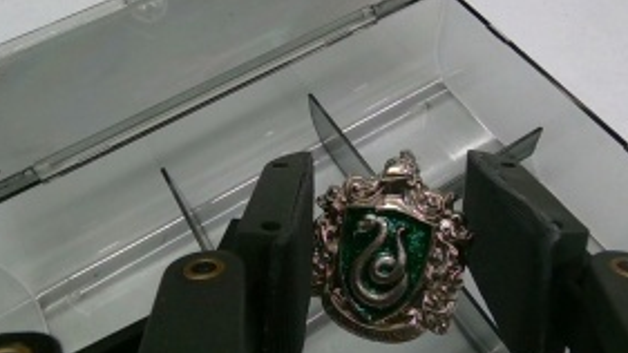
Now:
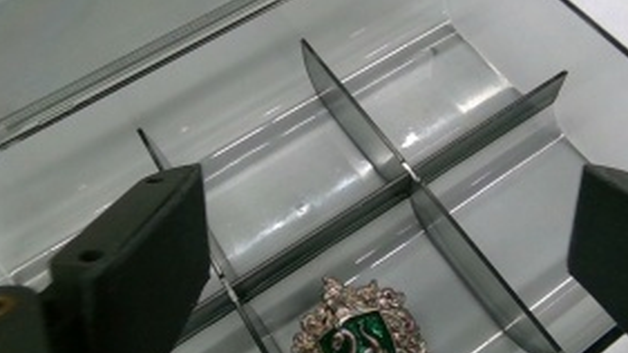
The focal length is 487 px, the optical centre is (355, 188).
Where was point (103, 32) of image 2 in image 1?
[131, 80]
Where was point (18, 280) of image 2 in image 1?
[43, 303]
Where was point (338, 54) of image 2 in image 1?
[341, 106]
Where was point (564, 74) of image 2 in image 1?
[539, 130]
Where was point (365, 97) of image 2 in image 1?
[364, 145]
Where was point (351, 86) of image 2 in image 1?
[352, 134]
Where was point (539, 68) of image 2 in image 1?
[519, 123]
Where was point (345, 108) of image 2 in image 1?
[345, 154]
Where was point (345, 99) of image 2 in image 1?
[345, 146]
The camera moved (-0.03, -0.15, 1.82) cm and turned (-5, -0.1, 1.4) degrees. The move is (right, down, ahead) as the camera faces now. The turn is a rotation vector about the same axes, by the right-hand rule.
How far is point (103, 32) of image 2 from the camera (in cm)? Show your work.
Match in image 1: (131, 80)
Lens distortion: small
Corrected for the turn = (131, 80) rotated by (5, 0.1, -1.4) degrees = (124, 40)
Parallax in x = 124 - 103 = 21 px
Pixels from centre = 124 - 355 = -231 px
Depth = (focal length * move right - pixels from centre * move ahead) / parallax = (487 * (-0.03) - (-231) * 1.82) / 21 = (-14.61 - (-420.42)) / 21 = 405.81 / 21 = 19.3 cm
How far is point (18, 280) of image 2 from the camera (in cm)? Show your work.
Match in image 1: (43, 303)
Lens distortion: small
Corrected for the turn = (43, 303) rotated by (5, 0.1, -1.4) degrees = (52, 266)
Parallax in x = 52 - 18 = 34 px
Pixels from centre = 52 - 355 = -303 px
Depth = (focal length * move right - pixels from centre * move ahead) / parallax = (487 * (-0.03) - (-303) * 1.82) / 34 = (-14.61 - (-551.46)) / 34 = 536.85 / 34 = 15.8 cm
